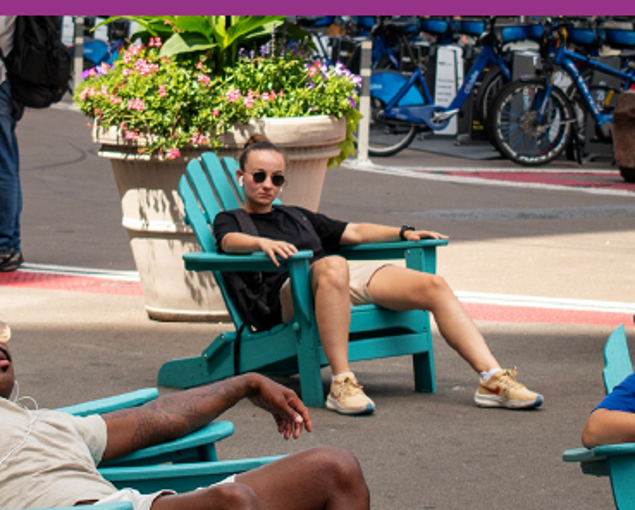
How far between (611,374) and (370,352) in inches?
117

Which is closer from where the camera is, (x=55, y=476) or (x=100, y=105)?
(x=55, y=476)

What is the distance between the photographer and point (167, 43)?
9.33 metres

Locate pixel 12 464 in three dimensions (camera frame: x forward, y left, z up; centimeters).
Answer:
(385, 75, -52)

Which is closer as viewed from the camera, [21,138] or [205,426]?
[205,426]

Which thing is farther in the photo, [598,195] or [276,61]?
[598,195]

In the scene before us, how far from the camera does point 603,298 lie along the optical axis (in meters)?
10.0

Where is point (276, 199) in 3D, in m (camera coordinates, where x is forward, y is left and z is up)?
(8.29, 0.22, 0.29)

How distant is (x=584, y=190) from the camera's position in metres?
15.9

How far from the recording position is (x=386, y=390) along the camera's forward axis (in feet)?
25.4

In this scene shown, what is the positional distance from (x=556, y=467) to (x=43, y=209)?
859cm

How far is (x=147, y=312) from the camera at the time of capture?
941 centimetres

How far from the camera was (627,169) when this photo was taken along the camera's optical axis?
55.0 ft

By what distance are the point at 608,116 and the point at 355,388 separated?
11789 mm

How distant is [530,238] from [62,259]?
3.70m

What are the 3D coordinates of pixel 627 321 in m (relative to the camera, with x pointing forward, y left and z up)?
(9.32, -1.79, -0.39)

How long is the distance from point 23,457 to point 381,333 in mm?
3860

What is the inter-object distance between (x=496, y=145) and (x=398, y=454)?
11.8 meters

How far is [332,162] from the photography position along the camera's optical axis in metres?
9.52

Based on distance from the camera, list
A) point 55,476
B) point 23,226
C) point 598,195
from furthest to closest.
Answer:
point 598,195 > point 23,226 > point 55,476

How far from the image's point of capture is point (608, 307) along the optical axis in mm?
9734

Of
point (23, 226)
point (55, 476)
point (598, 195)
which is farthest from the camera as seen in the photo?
point (598, 195)

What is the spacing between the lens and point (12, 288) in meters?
10.1
